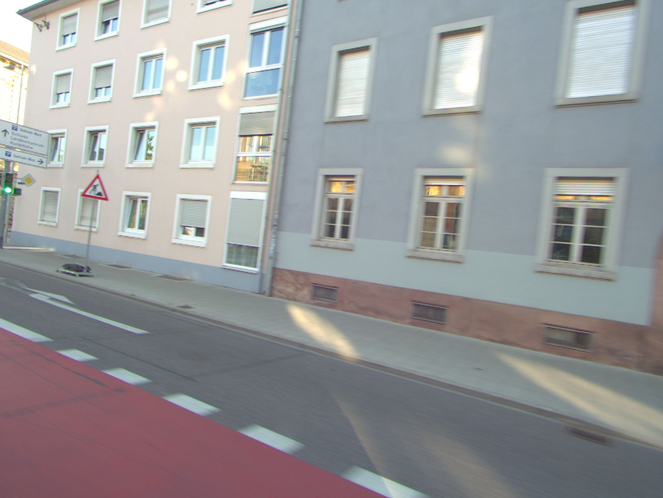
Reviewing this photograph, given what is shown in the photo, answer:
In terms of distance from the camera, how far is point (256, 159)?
1441 cm

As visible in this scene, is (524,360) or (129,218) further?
(129,218)

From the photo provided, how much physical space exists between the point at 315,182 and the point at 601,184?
685cm

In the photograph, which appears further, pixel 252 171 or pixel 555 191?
pixel 252 171

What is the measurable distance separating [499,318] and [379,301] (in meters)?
2.87

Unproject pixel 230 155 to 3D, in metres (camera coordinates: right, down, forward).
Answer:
(-3.37, -2.98, 13.58)

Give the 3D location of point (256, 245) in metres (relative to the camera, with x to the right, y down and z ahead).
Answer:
(-2.38, -0.12, 12.84)

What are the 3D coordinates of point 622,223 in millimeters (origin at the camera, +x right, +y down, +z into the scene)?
(5660, -478, 8113)

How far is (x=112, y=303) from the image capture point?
8969 mm

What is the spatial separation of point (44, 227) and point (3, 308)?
14.8 metres

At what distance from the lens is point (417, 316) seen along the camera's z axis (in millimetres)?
10077

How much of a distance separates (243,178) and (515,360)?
9.64 metres

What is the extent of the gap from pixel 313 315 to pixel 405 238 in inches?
116

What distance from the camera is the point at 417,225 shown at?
33.8 feet

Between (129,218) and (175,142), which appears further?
(129,218)

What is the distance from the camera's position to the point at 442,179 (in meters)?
10.1

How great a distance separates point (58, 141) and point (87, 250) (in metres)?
5.79

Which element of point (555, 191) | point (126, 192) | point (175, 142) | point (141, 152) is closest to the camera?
point (555, 191)

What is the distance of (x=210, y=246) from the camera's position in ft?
45.1

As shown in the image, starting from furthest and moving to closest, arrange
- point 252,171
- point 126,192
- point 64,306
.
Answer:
point 126,192 → point 252,171 → point 64,306

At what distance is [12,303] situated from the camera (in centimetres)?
739

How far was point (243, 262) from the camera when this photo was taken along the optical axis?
13.3m

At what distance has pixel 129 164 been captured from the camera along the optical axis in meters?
16.2
